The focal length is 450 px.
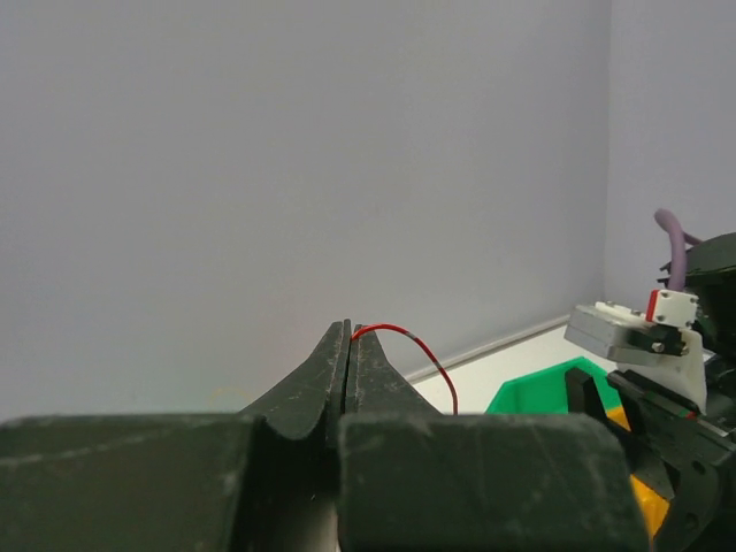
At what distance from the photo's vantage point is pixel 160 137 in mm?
587

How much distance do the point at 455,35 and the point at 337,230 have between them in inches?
14.35

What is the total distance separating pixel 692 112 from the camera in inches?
30.03

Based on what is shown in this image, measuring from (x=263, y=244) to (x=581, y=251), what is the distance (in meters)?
0.677

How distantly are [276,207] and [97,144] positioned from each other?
24.2 centimetres

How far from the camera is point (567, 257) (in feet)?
3.130

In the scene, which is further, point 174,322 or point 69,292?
point 174,322

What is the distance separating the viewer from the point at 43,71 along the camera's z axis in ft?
1.704

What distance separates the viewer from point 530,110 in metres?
0.811

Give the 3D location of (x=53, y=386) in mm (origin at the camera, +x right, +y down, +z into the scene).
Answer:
(-446, 147, 625)

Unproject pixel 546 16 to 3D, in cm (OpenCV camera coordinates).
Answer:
(30.3, -46.0, 77.0)

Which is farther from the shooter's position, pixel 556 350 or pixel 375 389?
pixel 556 350

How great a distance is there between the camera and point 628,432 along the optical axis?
0.304 m

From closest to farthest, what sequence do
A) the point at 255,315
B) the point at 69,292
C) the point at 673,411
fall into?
the point at 673,411, the point at 69,292, the point at 255,315

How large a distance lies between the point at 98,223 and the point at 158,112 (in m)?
0.166

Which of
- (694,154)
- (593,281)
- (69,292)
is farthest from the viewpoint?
(593,281)

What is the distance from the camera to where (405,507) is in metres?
0.030

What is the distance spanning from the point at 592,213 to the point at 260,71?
2.362 ft

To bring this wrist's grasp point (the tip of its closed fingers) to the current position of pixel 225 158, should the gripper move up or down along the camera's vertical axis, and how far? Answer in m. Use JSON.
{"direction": "up", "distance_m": 0.191}

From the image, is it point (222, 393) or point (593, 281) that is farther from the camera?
point (593, 281)

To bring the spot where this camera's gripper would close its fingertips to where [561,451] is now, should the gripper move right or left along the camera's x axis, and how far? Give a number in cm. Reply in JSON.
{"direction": "right", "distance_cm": 2.0}

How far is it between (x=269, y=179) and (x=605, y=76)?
678 millimetres

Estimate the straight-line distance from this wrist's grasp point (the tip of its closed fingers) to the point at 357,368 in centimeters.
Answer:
4.8

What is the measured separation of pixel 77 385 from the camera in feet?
2.092

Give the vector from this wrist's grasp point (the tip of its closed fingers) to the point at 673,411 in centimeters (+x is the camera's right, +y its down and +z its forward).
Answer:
(17.7, 5.7, 10.3)

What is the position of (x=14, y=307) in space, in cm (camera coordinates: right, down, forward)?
(-46.4, 3.3, 57.8)

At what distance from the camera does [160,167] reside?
1.964ft
